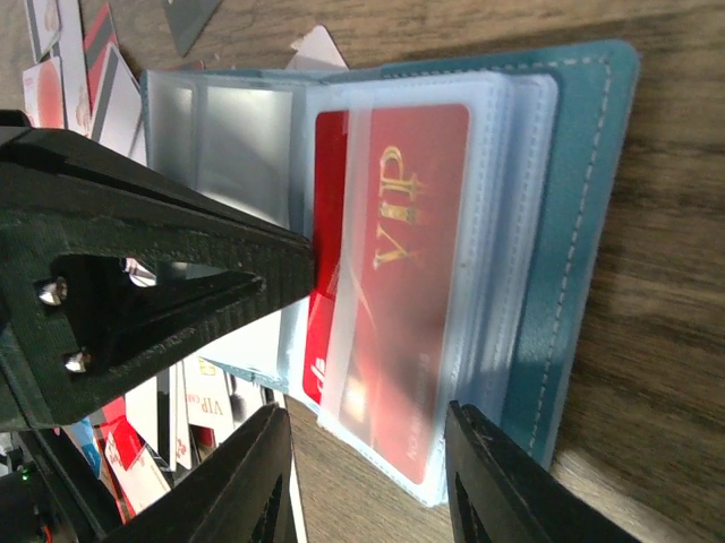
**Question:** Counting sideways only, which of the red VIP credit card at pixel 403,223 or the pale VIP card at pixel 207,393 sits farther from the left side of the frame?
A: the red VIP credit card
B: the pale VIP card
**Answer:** A

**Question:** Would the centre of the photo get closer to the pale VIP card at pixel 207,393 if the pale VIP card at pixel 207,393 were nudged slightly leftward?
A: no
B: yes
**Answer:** A

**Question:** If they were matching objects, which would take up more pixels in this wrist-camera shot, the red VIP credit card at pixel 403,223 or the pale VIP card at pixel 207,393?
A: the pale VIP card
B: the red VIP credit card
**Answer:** B

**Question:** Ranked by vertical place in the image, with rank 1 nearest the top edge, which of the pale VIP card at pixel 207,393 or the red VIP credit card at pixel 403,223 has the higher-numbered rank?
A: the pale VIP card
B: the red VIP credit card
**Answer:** A

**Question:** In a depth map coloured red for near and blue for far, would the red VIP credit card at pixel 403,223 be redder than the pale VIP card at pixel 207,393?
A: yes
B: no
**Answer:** A

